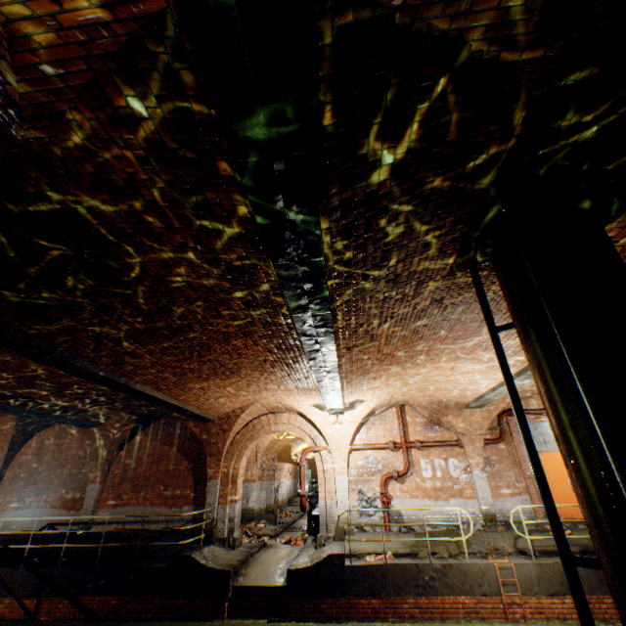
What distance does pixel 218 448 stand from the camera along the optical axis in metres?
12.6

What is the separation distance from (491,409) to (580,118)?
37.0 ft

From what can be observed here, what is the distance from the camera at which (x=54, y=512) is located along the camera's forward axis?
1255 cm

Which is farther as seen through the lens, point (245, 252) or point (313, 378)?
point (313, 378)

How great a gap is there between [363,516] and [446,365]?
22.8 ft

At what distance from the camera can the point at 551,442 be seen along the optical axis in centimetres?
1167

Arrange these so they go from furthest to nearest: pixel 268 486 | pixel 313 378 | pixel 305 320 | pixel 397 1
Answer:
pixel 268 486, pixel 313 378, pixel 305 320, pixel 397 1

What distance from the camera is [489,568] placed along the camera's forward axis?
8555 mm

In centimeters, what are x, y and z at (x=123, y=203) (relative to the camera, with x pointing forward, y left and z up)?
(316, 191, 110)

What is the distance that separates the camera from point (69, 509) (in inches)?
493

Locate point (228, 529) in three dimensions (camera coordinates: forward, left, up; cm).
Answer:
(1166, 315, -807)

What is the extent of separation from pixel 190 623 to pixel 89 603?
10.9ft

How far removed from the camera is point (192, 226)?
3.31m

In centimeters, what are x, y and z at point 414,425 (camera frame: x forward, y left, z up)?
(1255, -406, -453)

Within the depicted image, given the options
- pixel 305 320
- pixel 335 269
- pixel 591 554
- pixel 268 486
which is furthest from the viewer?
pixel 268 486

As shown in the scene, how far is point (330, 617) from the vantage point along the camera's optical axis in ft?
27.9

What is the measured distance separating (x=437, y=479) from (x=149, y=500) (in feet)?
36.7

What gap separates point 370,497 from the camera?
38.0 ft

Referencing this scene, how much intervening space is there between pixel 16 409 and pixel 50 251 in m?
9.12

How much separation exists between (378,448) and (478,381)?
16.6ft

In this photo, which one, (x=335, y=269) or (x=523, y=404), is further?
(x=523, y=404)

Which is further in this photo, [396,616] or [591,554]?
[591,554]

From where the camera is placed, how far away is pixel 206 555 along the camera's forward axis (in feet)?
32.6
